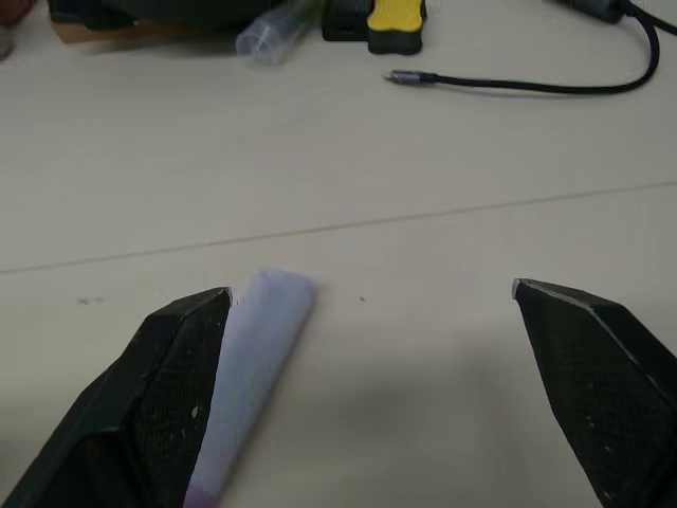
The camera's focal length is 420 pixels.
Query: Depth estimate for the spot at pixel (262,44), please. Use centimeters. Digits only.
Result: 29.1
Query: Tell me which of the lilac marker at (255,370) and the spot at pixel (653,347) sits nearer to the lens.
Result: spot at pixel (653,347)
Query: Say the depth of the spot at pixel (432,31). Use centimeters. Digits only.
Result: 32.6
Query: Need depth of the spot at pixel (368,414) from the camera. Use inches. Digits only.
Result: 5.5
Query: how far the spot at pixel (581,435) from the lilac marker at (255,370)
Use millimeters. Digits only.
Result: 102
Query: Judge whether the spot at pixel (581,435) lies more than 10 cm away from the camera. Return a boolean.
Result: false
